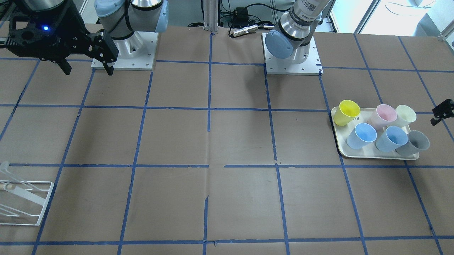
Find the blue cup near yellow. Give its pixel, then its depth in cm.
(355, 140), 86.1 cm
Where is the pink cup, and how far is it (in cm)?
(384, 114), 93.8 cm
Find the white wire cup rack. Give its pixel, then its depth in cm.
(40, 191), 77.9 cm
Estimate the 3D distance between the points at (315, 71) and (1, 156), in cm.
122.0
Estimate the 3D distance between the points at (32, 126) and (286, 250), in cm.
97.4
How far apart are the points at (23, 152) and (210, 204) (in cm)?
66.4
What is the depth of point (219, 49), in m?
1.145
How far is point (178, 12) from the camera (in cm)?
230.2
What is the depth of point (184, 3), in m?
2.347
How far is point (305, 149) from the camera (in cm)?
90.2
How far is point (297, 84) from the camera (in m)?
1.049
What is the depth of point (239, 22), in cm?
215.9
